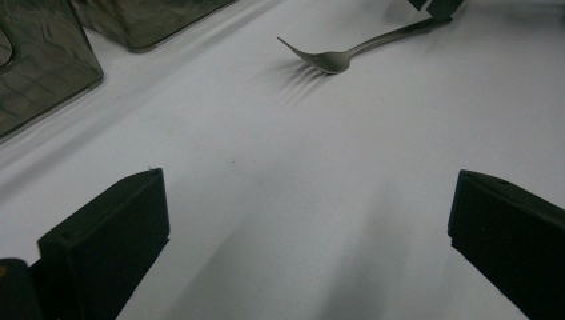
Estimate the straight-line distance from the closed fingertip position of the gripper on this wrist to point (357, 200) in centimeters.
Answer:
3.9

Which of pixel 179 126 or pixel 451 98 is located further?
pixel 451 98

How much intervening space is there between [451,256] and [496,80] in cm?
15.5

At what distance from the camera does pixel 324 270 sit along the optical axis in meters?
0.117

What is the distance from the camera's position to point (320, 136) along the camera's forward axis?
16.2 cm

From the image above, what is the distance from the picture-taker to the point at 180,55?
196mm

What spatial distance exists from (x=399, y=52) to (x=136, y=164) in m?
0.199

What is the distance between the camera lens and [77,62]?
0.510 feet

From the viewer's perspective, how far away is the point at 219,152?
0.489 ft

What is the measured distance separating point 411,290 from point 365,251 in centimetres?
2.2

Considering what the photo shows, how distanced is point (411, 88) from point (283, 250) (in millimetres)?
143

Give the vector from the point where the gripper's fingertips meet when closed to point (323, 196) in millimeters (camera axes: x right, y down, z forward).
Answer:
(9, 11, 26)

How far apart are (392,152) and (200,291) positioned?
117 millimetres

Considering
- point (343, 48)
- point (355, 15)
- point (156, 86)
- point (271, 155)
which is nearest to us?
point (271, 155)

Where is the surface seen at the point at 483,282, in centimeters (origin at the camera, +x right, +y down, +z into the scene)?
(8.4, 5.1, 11.9)

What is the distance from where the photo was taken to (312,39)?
222 millimetres

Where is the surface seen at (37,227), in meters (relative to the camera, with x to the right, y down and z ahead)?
(-0.101, 0.028, 0.118)

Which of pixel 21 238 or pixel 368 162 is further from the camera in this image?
pixel 368 162

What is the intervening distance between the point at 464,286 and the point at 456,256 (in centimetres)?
1.2

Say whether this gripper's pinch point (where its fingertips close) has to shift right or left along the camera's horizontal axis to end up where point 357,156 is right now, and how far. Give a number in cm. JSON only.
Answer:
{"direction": "right", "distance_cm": 3.0}

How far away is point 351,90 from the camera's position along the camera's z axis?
18.9cm

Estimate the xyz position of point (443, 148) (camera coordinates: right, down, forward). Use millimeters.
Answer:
(92, -6, 163)

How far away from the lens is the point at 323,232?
12.7 cm

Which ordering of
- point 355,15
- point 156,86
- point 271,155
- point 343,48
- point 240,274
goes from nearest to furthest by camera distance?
point 240,274 → point 271,155 → point 156,86 → point 343,48 → point 355,15

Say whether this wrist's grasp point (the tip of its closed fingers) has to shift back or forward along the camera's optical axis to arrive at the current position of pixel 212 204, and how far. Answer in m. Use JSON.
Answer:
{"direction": "forward", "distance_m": 0.019}

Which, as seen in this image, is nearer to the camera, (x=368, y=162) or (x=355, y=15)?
(x=368, y=162)

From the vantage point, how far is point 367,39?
228 millimetres
